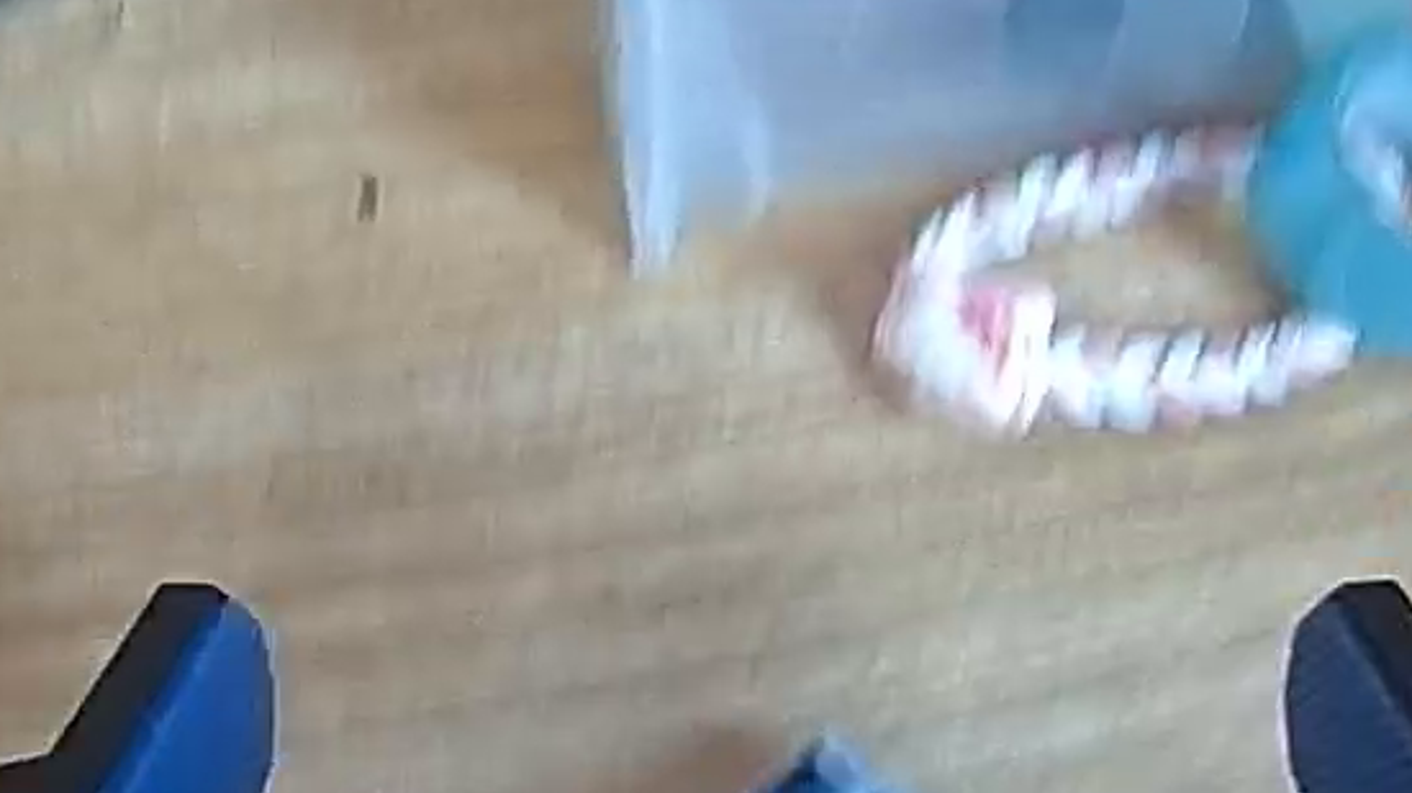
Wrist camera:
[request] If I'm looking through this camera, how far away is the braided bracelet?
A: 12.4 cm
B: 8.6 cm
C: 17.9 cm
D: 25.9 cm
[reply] C
